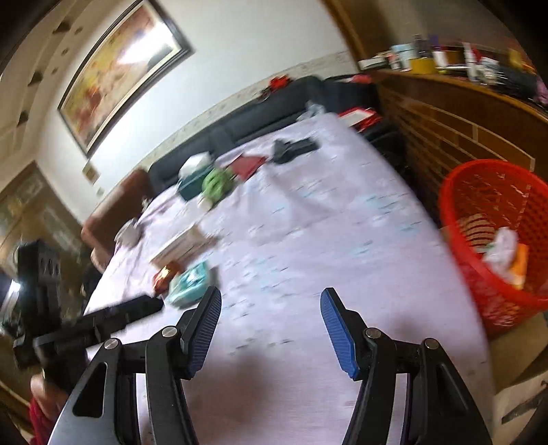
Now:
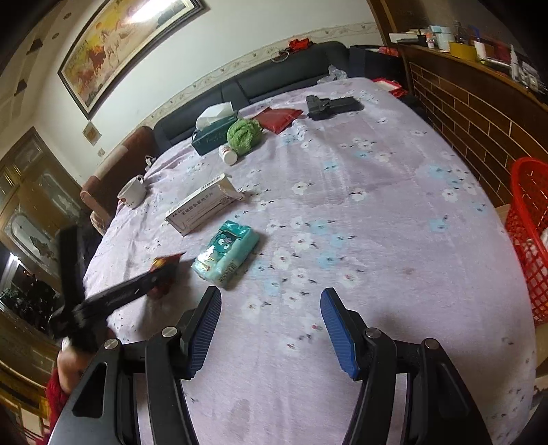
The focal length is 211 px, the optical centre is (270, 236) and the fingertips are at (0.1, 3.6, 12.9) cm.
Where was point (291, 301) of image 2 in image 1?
[235, 320]
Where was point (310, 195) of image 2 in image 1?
[259, 236]
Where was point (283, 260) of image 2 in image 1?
[233, 290]
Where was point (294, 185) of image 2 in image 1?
[250, 228]
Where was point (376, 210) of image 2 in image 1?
[307, 244]
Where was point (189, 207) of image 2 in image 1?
[170, 250]
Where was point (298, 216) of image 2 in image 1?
[248, 254]
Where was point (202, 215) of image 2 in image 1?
[180, 256]
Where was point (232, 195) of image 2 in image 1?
[201, 240]
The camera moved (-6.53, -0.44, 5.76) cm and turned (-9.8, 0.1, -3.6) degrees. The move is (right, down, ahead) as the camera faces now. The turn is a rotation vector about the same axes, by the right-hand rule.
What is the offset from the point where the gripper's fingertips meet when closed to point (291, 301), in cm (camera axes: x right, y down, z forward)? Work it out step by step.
In image 1: (235, 320)
Lens distortion: too large to triangulate
Depth ≈ 18.6 cm
Right of the camera ≈ 1.9 cm
Down from the camera ≈ 5.9 cm
Offset = (right, down, depth) − fingertips = (1.9, 5.9, 18.6) − (0.1, 3.6, 12.9) = (1.8, 2.3, 5.7) cm
Would closing now pinch that exact spot? no
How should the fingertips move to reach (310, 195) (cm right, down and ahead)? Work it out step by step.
In image 1: (259, 236)
Lens distortion: small
Without the rotation = (259, 236) rotated by (9.8, -0.1, 3.6) degrees = (260, 199)
Parallax in x = 260 − 310 = -50 px
Pixels from centre = 260 − 270 = -10 px
Depth = (focal length × move right − pixels from centre × move ahead) / parallax = (211 × (-6.53) − (-10) × 5.76) / (-50) = (-1377.83 − (-57.6)) / (-50) = -1320.23 / (-50) = 26.4 cm
Right of the camera ≈ 5.2 cm
Down from the camera ≈ -5.3 cm
Offset = (right, down, depth) − fingertips = (5.2, -5.3, 26.4) − (0.1, 3.6, 12.9) = (5.1, -8.9, 13.5) cm
Would closing now pinch that exact spot? no
